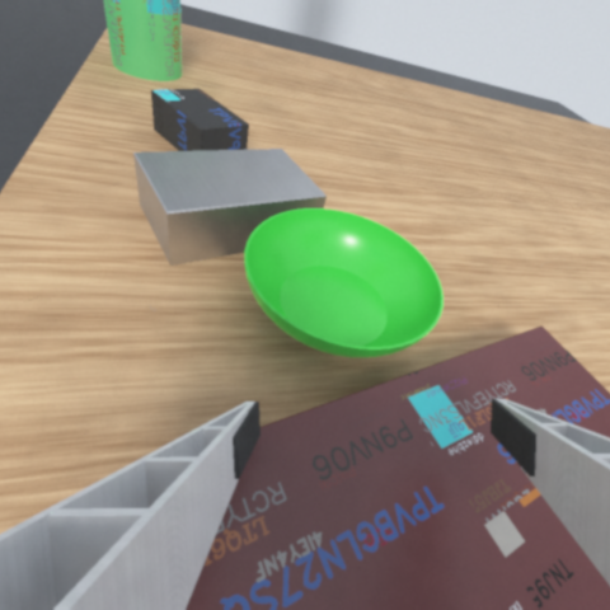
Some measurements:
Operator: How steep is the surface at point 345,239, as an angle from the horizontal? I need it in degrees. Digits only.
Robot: 52
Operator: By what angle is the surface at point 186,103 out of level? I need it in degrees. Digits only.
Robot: 0
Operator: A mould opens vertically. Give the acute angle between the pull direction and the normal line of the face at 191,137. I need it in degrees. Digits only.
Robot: 90
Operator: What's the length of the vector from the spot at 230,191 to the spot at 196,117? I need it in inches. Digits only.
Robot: 4.0
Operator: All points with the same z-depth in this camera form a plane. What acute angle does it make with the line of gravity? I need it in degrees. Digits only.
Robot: 45
